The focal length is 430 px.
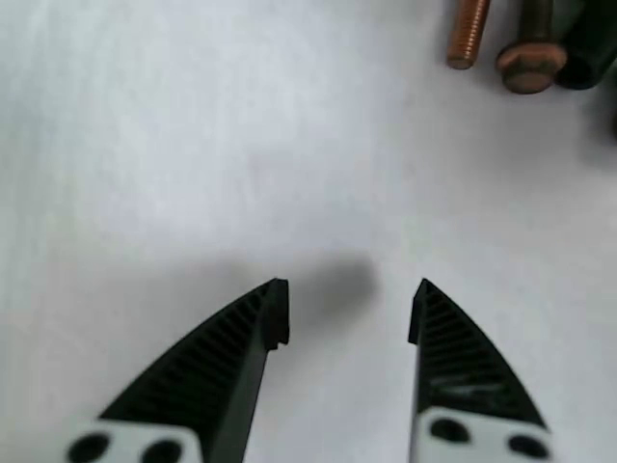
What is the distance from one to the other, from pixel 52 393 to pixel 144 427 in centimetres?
8.5

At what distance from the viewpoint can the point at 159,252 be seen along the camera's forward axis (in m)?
0.14

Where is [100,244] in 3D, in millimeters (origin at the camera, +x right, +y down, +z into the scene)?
(-69, 4, 146)

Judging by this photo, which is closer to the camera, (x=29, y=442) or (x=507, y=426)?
(x=507, y=426)

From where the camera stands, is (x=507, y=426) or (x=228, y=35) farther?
(x=228, y=35)

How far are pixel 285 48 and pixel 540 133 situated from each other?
93mm

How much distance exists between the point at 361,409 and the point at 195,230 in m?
0.08

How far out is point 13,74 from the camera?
0.503 ft

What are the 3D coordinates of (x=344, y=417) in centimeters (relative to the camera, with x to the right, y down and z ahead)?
(1.1, 5.9, 13.8)

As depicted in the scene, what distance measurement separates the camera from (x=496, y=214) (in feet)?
0.48

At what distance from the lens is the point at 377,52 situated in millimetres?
154

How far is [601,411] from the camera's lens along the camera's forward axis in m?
0.14

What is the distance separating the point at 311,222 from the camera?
14.6 cm

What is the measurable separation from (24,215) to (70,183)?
0.02 meters

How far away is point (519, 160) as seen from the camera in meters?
0.15

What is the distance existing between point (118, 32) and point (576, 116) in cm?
16.3

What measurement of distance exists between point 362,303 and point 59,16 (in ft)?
0.48

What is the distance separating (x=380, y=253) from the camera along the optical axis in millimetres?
144

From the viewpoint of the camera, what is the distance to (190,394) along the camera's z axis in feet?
0.29

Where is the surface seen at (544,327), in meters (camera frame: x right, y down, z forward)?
(0.076, 0.031, 0.141)
